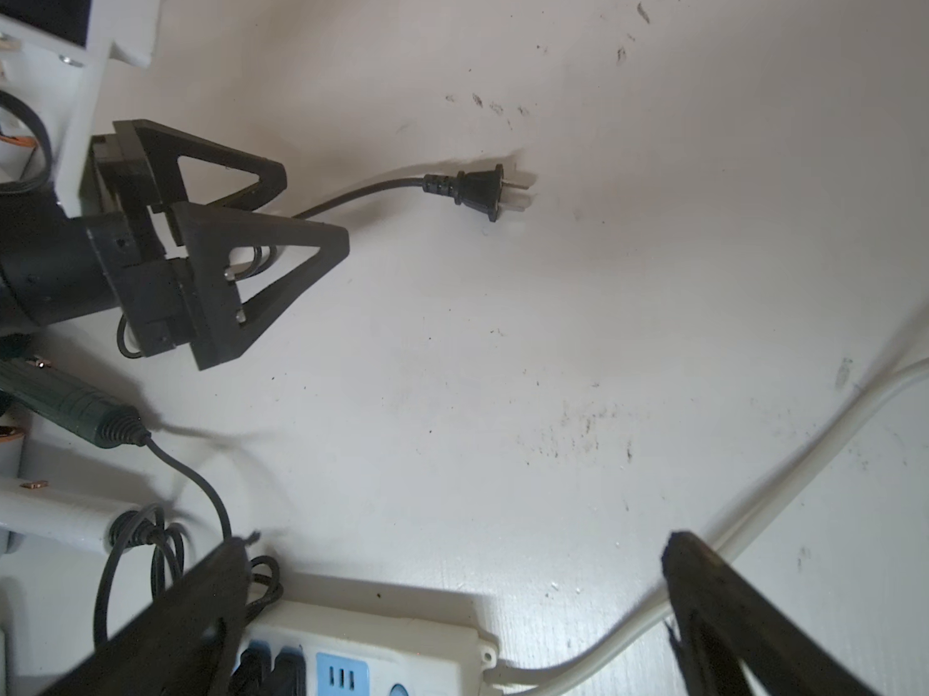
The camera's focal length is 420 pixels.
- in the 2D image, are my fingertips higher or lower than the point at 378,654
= higher
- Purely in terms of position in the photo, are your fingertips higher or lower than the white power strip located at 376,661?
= higher
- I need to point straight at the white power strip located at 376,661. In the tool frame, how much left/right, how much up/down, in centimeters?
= left by 3.8, down by 15.2
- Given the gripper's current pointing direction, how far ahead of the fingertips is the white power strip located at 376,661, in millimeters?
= 58
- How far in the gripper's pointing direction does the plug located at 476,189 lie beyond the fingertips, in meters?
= 0.184
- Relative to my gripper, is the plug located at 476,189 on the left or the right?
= right
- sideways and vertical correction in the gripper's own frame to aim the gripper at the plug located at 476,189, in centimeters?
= right by 1.4, up by 4.6
